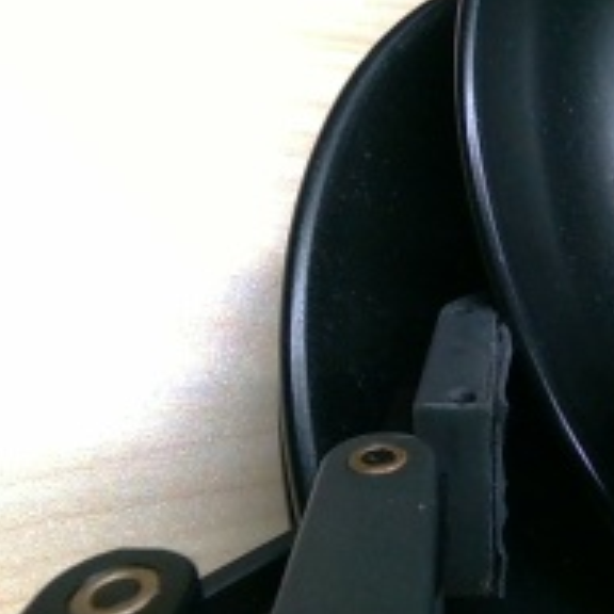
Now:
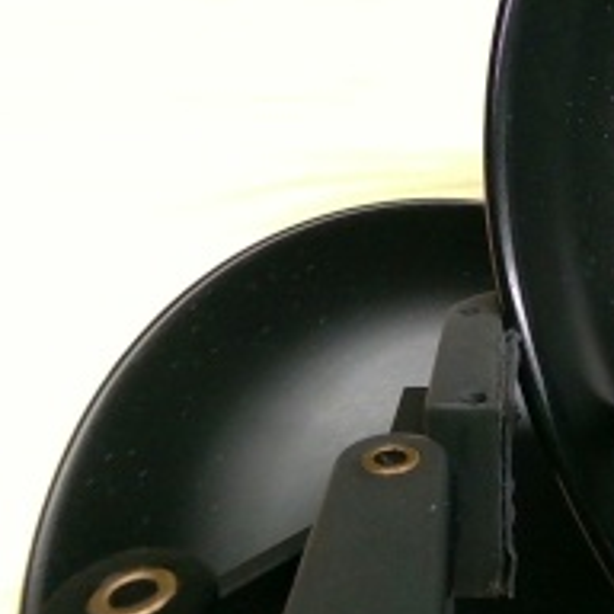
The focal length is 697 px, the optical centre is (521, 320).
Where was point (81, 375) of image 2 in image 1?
[253, 98]
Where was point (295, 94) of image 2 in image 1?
out of view
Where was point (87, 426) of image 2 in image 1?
[347, 114]
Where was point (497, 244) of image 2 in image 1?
on the gripper
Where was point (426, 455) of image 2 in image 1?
on the gripper
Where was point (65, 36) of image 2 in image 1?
out of view
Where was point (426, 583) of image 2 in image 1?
on the gripper
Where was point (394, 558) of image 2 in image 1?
on the gripper
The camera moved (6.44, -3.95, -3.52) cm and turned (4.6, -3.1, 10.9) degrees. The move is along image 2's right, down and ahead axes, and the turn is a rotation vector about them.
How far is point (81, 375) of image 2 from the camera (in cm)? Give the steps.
In image 1: (253, 98)
Lens distortion: small
With the camera's turn undone = (253, 98) rotated by (-4.6, 3.1, -10.9) degrees = (270, 210)
Disparity in x = 270 - 81 = 189 px
Pixels from centre = 270 - 521 = -251 px
Depth = (focal length × move right - pixels from centre × move ahead) / disparity = (697 × 6.44 - (-251) × (-3.52)) / 189 = (4488.68 - 883.52) / 189 = 3605.16 / 189 = 19.1 cm
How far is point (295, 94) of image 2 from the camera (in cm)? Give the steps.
In image 1: out of view, so can't triangulate
Depth by eye ≈ 27.9 cm
